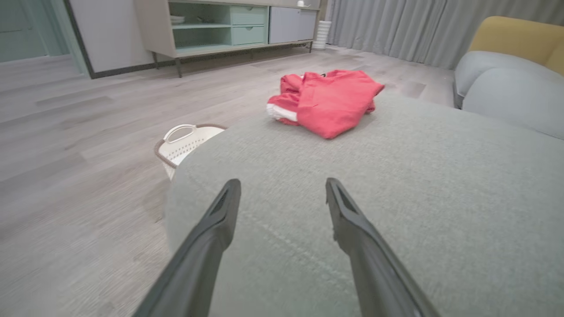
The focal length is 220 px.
Query: Out of the surface at 302,33 and the wooden floor @ 87,131, which is closer in? Answer in JSON.
Result: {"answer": "wooden floor @ 87,131"}
Query: Identify the one closer to the camera: the surface at 287,284 or the surface at 118,257. Answer in JSON.
Result: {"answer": "surface at 287,284"}
Query: How far from the camera would you say the surface at 102,117 is, in mm? A rough figure will do. Answer in JSON.
Result: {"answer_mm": 1027}
